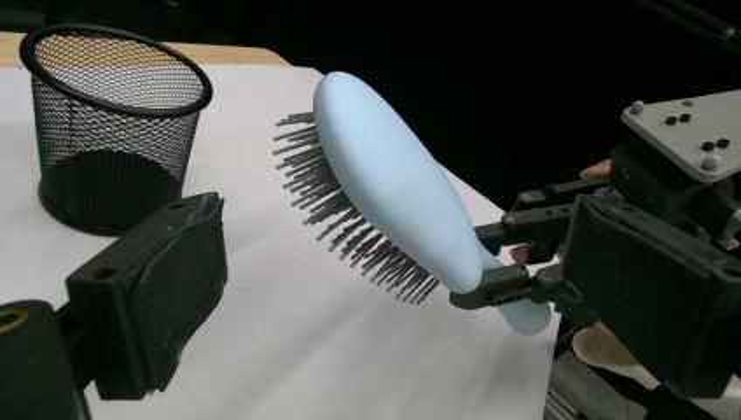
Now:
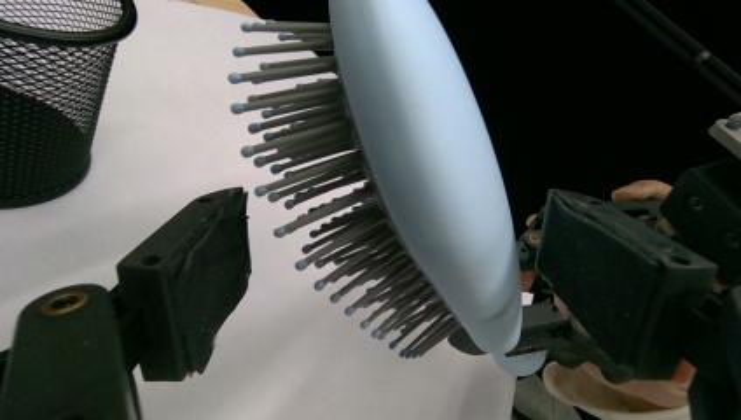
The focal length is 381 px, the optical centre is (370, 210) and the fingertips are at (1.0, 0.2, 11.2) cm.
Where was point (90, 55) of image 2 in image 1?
[179, 123]
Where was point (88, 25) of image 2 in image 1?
[177, 103]
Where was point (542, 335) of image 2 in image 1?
[516, 287]
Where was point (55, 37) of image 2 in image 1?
[156, 113]
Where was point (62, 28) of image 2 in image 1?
[161, 107]
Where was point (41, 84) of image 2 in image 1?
[148, 145]
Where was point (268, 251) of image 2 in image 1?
[313, 254]
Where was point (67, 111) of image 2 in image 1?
[164, 163]
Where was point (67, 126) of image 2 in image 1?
[163, 175]
